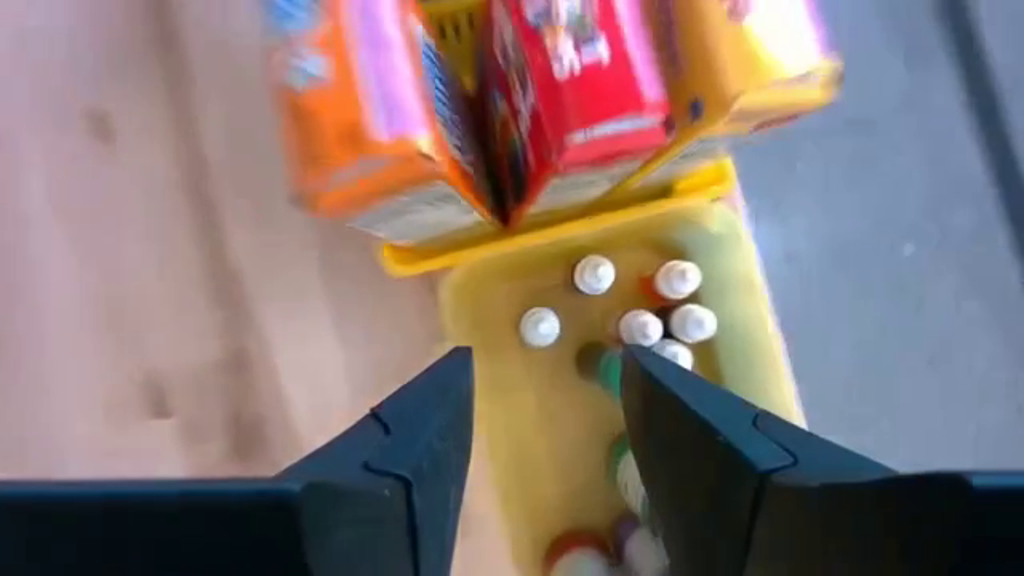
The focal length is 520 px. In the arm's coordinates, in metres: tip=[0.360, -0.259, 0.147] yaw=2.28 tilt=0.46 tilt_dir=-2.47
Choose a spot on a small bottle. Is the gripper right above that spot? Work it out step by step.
Small bottle: at (596, 269)
Going straight down, the gripper lands at: (523, 352)
Gap right in the image ~ 0.031 m
Gap up in the image ~ 0.037 m
Image right, in the arm's axes = (cos(yaw), sin(yaw)) = (cos(2.28), sin(2.28)) = (-0.651, 0.759)
Image up, in the arm's axes = (-sin(yaw), cos(yaw)) = (-0.759, -0.651)
Move = gap right * image right + gap up * image up = 0.031 * (-0.651, 0.759) + 0.037 * (-0.759, -0.651) = (-0.048, -0.001) m
Target = tip + move = (0.360, -0.259) + (-0.048, -0.001) = (0.312, -0.260) m
Distance to move = sqrt((-0.048)**2 + (-0.001)**2) = 0.048 m
Lined up (within 0.02 m)? 0.048 >= 0.02, so no
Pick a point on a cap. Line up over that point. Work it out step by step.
Cap: at (538, 325)
Going straight down, the gripper lands at: (523, 352)
Gap right in the image ~ 0.005 m
Gap up in the image ~ 0.012 m
Image right, in the arm's axes = (cos(yaw), sin(yaw)) = (cos(2.28), sin(2.28)) = (-0.651, 0.759)
Image up, in the arm's axes = (-sin(yaw), cos(yaw)) = (-0.759, -0.651)
Move = gap right * image right + gap up * image up = 0.005 * (-0.651, 0.759) + 0.012 * (-0.759, -0.651) = (-0.012, -0.004) m
Target = tip + move = (0.360, -0.259) + (-0.012, -0.004) = (0.348, -0.263) m
Distance to move = sqrt((-0.012)**2 + (-0.004)**2) = 0.013 m
Lined up to begin with (within 0.02 m)? 0.013 < 0.02, so yes
